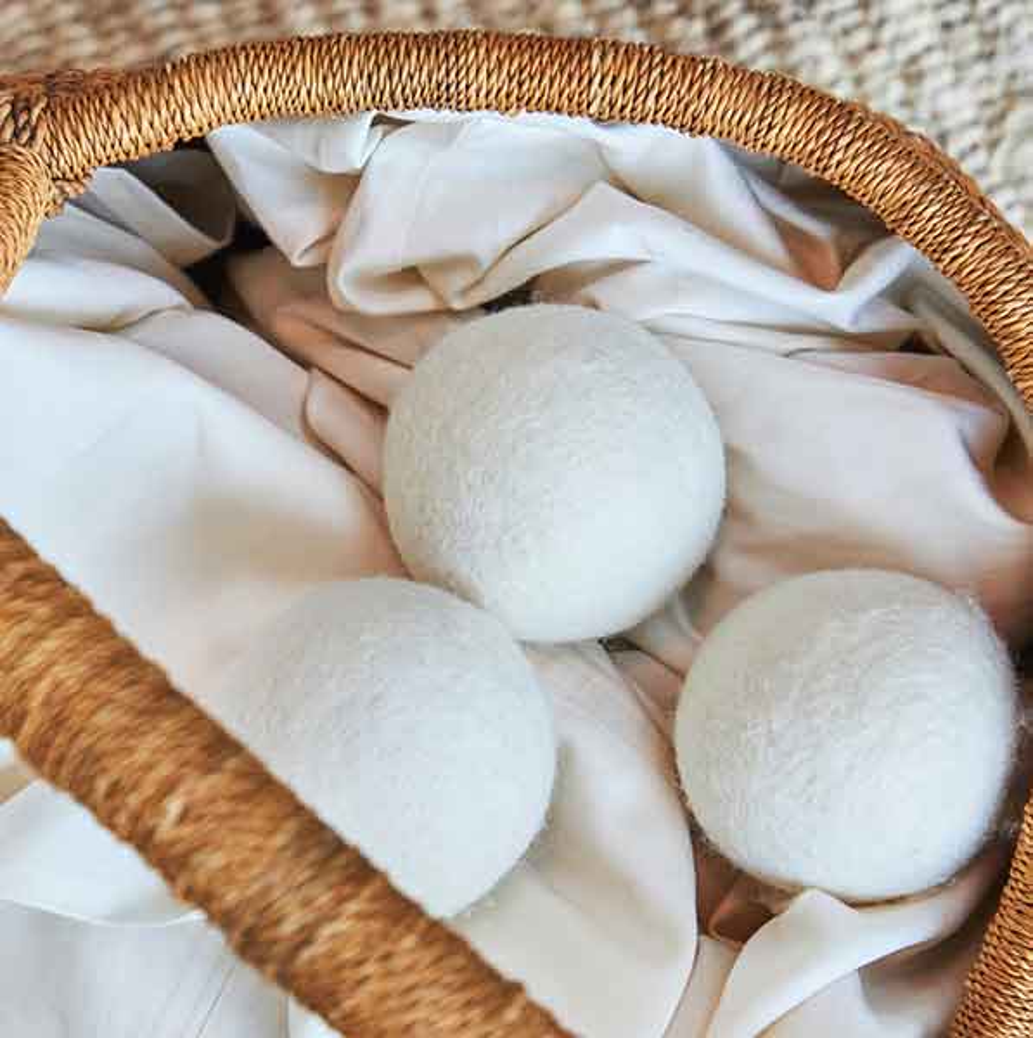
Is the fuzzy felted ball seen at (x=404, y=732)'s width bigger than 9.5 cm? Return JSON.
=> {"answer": false}
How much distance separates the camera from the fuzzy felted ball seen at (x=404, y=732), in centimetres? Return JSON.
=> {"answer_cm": 50.8}
